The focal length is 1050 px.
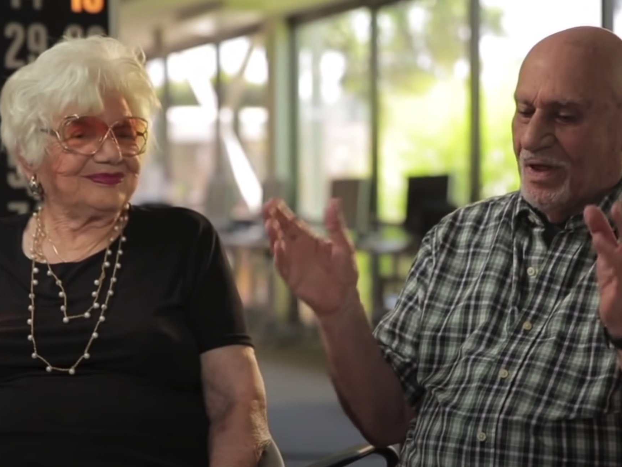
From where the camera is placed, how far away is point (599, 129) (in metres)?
1.77

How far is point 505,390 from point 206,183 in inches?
381

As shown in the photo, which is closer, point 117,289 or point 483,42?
point 117,289

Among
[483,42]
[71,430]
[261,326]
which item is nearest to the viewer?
[71,430]

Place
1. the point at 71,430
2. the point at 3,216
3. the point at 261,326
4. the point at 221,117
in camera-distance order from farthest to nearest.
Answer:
the point at 221,117 → the point at 261,326 → the point at 3,216 → the point at 71,430

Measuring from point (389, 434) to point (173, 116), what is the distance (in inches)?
413

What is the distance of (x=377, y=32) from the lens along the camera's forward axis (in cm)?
863

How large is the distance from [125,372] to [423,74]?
256 inches

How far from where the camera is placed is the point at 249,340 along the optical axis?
79.4 inches

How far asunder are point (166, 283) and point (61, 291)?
0.67 ft

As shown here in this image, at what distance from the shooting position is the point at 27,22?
3.00m

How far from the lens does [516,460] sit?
5.65 ft

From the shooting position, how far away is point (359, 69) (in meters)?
8.94

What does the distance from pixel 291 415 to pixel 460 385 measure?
3.59m

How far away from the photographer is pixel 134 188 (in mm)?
2096

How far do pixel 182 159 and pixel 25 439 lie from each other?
10355 mm

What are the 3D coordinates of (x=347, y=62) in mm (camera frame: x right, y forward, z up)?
(319, 9152, 1487)

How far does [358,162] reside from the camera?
9.04 meters

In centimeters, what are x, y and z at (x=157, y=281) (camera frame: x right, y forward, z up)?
(-29, 201, -9)

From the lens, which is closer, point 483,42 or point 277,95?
point 483,42

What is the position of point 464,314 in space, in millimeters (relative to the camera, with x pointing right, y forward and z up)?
(275, 1877, -144)

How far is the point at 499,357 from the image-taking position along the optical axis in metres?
1.80
